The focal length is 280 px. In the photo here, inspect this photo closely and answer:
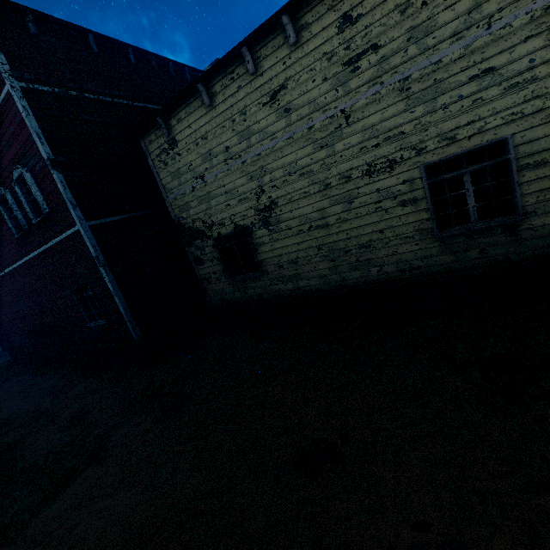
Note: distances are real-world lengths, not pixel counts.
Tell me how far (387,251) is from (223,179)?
483 cm

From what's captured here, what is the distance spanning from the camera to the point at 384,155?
575cm

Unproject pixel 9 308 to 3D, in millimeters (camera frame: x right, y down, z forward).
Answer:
(-13760, 1712, 14227)

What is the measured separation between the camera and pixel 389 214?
20.0 feet

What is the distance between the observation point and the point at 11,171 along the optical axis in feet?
29.8

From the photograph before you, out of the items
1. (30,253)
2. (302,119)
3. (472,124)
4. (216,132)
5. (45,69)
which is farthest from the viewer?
(30,253)

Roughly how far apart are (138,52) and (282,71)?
863cm

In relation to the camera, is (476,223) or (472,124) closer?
(472,124)

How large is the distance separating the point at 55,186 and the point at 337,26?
852 centimetres

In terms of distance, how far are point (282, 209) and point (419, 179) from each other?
3.24 metres

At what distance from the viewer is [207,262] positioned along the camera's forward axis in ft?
30.5

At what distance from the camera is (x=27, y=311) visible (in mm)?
13078

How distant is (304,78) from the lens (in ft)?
19.5

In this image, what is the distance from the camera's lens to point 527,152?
474cm

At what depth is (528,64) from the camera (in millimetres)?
4371

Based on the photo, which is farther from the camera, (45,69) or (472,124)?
(45,69)

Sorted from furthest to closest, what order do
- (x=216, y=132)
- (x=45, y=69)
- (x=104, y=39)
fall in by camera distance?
(x=104, y=39) > (x=45, y=69) > (x=216, y=132)

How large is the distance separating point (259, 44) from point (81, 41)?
7.36 meters

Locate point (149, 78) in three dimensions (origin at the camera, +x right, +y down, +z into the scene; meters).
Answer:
(-5.15, -8.03, 11.24)

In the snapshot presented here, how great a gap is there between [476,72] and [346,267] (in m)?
4.32

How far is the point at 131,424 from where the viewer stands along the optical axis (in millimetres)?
6434

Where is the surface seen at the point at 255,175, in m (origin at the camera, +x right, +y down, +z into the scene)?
(-0.51, -2.64, 7.31)

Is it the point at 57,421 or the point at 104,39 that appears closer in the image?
the point at 57,421
